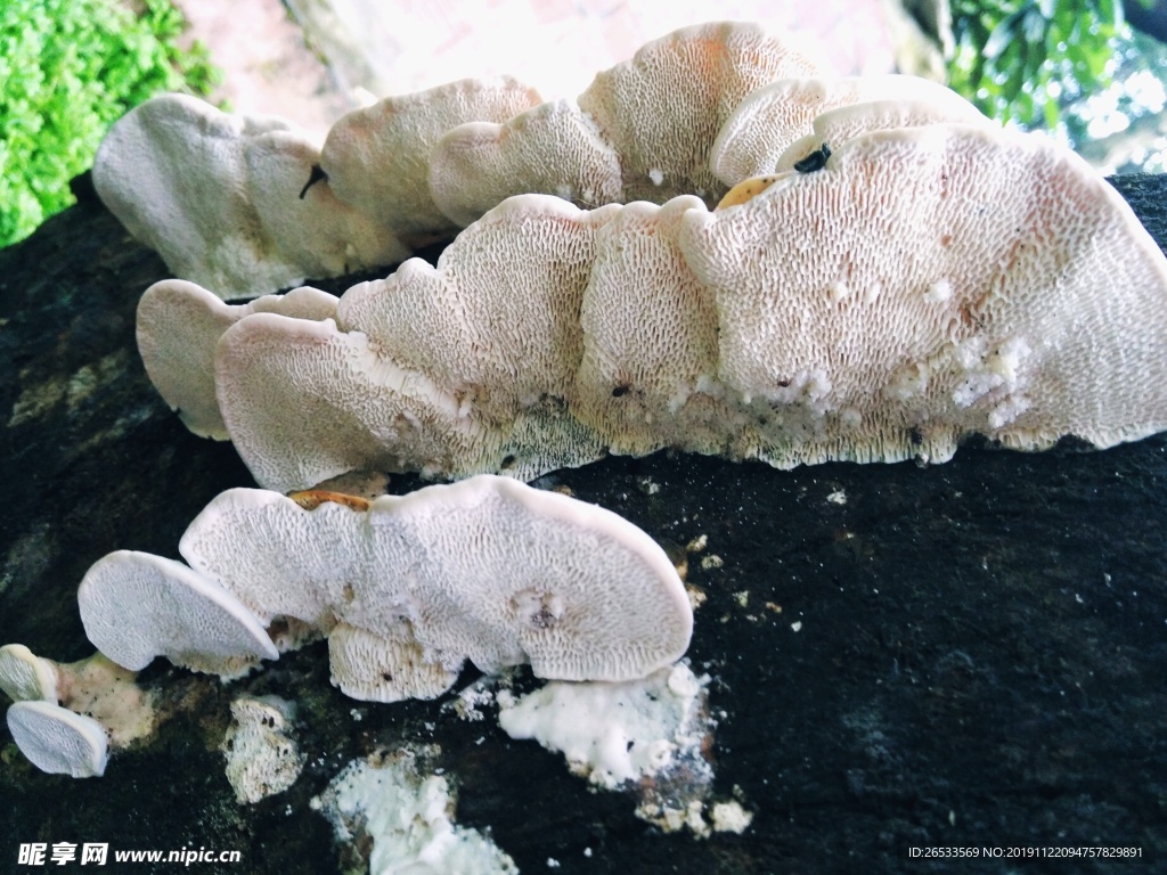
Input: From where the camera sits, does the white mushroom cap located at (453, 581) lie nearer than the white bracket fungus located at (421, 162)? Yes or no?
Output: yes
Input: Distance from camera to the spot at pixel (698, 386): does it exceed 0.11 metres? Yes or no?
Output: yes
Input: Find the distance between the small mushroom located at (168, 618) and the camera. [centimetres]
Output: around 17.7 centimetres
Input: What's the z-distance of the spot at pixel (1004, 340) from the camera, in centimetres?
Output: around 16.3 centimetres
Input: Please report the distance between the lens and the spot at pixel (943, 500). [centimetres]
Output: around 17.4 centimetres
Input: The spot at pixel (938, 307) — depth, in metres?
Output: around 0.164 metres
